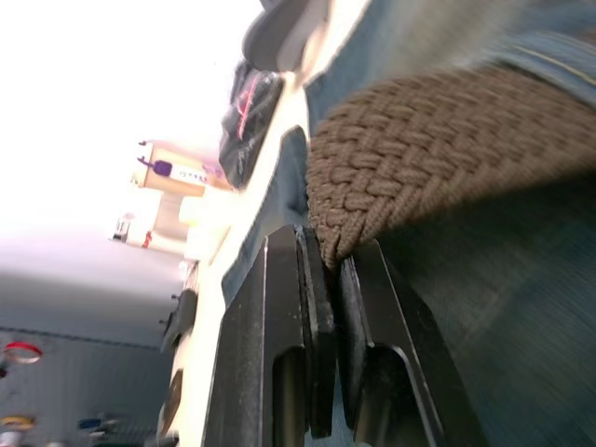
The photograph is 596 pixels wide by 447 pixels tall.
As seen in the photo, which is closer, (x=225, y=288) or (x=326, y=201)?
(x=326, y=201)

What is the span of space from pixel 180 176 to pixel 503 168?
70.3cm

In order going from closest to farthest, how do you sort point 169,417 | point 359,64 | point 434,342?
point 434,342, point 359,64, point 169,417

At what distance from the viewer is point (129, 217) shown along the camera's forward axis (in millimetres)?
846

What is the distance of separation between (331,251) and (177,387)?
77.6 cm

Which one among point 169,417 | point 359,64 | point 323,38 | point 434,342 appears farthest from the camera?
point 169,417

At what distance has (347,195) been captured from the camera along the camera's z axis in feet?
0.233

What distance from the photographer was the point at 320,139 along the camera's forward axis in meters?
0.084

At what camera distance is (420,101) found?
8.4cm

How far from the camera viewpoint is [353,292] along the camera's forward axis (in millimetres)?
64

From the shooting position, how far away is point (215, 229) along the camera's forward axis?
2.282 feet

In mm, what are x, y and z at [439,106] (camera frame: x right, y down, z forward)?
(32, -26, 82)

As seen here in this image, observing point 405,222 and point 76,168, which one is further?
point 76,168

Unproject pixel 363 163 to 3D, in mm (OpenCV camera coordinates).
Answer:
(13, -11, 73)

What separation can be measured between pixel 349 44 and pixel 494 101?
30.5 centimetres

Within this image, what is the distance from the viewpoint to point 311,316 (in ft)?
0.202

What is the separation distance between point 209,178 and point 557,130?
27.61 inches

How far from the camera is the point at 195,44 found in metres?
0.629

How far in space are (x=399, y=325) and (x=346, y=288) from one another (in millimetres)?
11

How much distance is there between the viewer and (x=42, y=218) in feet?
2.829

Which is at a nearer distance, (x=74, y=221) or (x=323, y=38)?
(x=323, y=38)

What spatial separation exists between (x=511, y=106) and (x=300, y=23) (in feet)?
1.400

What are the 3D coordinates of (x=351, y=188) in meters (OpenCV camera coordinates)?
(0.011, -0.006, 0.071)
